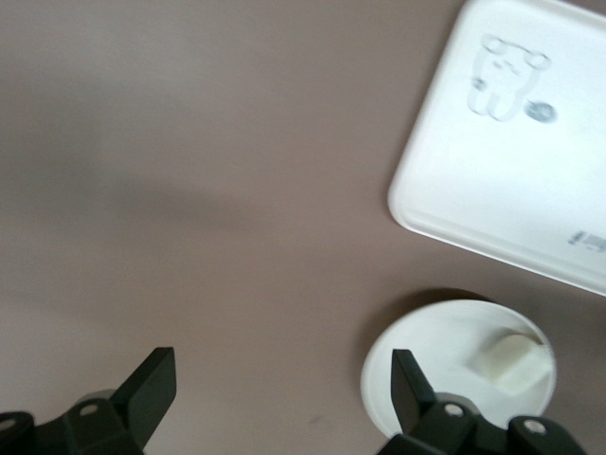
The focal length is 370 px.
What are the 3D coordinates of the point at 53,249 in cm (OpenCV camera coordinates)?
(-27.2, 2.0, 39.2)

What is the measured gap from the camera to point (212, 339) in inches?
16.32

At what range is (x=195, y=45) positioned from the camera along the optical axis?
330mm

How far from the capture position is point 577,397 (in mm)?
416

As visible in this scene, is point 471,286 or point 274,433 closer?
point 471,286

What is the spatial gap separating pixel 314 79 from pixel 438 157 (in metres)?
0.14

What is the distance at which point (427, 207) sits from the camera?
0.36m

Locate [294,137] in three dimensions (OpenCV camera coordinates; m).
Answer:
(-0.010, -0.089, 0.349)

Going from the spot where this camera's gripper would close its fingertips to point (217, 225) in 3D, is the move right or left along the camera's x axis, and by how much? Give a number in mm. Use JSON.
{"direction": "left", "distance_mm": 81}

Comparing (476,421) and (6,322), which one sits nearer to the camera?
(476,421)

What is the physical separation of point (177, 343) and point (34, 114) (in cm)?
27.6

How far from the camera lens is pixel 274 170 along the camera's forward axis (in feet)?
1.18

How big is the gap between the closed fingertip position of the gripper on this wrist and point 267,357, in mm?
269

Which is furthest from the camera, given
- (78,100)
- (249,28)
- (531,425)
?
(78,100)

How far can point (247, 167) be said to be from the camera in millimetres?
359

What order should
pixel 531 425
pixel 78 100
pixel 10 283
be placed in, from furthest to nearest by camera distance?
pixel 10 283
pixel 78 100
pixel 531 425

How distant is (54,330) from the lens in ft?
1.38

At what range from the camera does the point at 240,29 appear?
1.066 ft

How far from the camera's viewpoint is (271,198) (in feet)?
1.20

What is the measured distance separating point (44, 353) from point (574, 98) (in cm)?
61.6

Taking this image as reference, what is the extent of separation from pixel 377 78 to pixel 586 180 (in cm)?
22.2

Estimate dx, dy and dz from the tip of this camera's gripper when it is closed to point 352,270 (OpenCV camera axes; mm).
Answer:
(59, -21, 220)

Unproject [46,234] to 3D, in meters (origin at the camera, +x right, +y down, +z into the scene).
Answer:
(-0.276, 0.003, 0.388)

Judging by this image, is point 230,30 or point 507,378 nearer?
point 230,30

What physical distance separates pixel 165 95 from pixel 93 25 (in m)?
0.09

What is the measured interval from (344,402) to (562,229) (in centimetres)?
30.0

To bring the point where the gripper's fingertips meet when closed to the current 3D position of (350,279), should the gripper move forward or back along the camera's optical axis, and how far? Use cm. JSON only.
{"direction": "forward", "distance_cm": 22.3}
